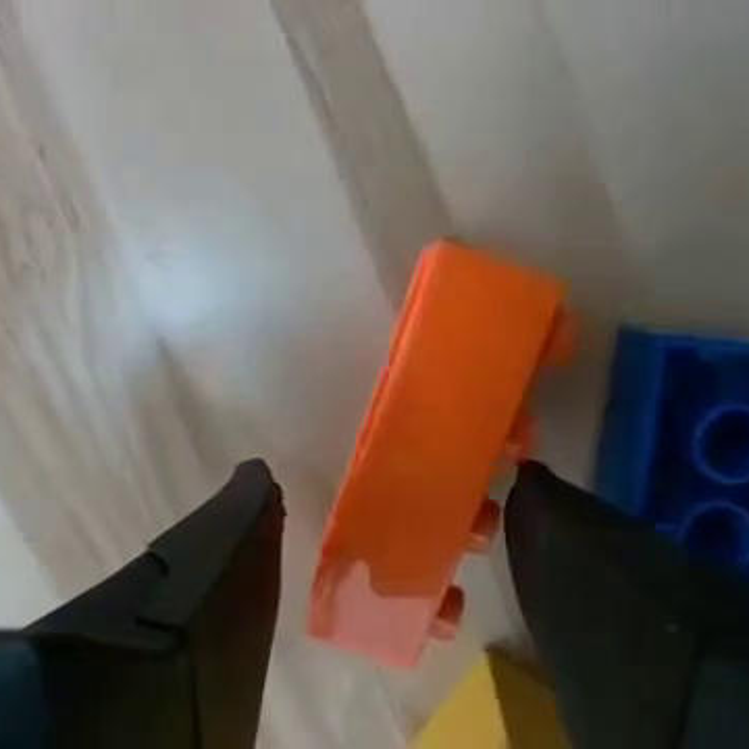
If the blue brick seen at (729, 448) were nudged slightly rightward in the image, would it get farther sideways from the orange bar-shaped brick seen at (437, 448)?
yes
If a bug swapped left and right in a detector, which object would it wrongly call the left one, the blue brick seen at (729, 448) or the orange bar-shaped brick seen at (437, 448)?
the blue brick
